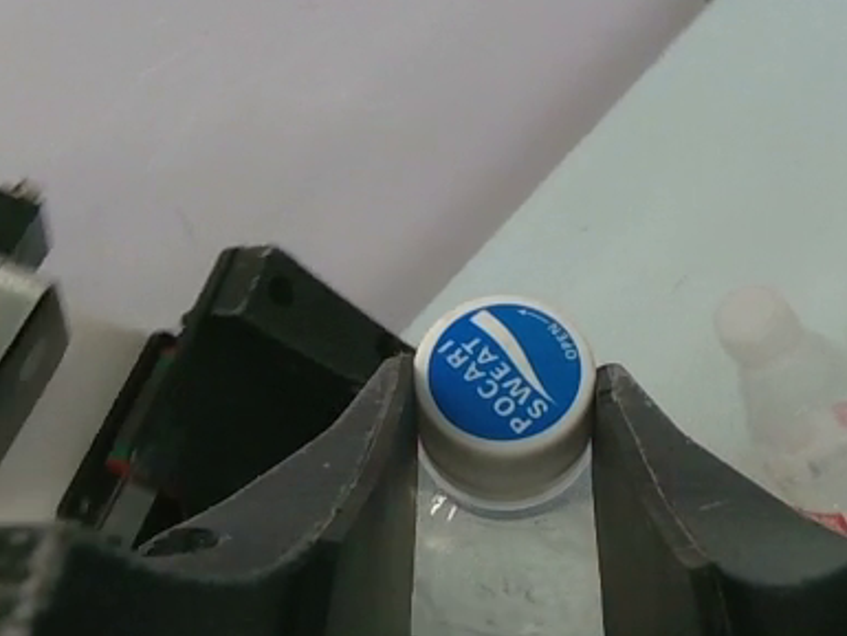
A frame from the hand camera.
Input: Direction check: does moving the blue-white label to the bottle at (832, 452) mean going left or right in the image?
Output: right
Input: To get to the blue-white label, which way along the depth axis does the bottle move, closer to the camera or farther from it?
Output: closer
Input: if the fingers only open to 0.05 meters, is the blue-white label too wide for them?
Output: no
